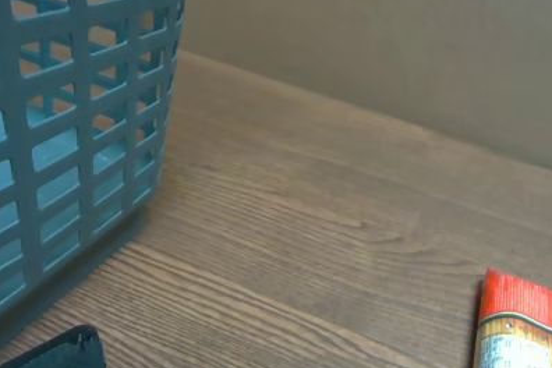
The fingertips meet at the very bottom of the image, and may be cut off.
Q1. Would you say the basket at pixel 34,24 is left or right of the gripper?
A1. left

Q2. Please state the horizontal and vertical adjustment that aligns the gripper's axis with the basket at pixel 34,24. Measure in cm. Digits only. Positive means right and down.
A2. (-11.5, -5.4)

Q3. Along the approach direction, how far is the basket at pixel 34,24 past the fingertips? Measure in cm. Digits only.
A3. 11.2

